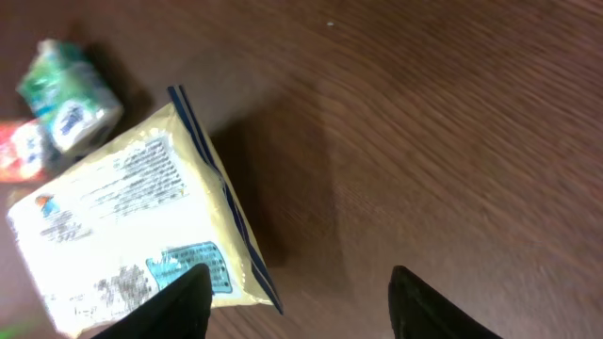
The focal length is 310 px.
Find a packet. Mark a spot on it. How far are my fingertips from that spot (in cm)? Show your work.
Where the fingertips would meet: at (298, 280), depth: about 9.5 cm
Packet: at (73, 104), depth: about 21.8 cm
Forward = object depth - fingertip depth = 21.8 - 9.5 = 12.3 cm
Right of the fingertips: about -16.2 cm
Down from the fingertips: about -8.1 cm
Distance = sqrt(forward^2 + right^2 + down^2) = sqrt(12.3^2 + (-16.2)^2 + (-8.1)^2) = 21.9 cm
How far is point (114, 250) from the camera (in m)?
0.190
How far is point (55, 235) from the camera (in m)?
0.209
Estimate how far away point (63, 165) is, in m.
0.253
